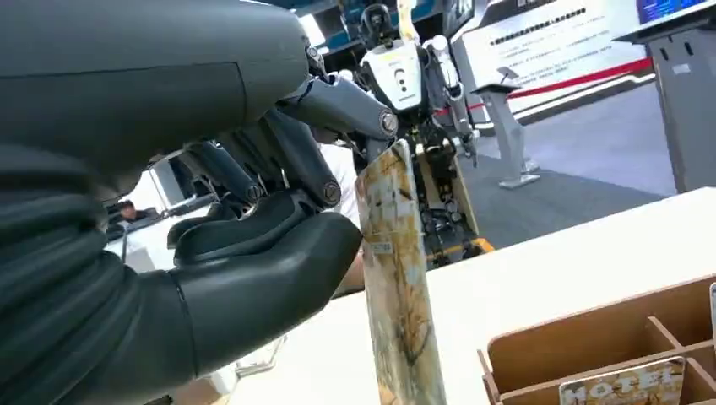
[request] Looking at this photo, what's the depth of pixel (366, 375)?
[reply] 452 mm.
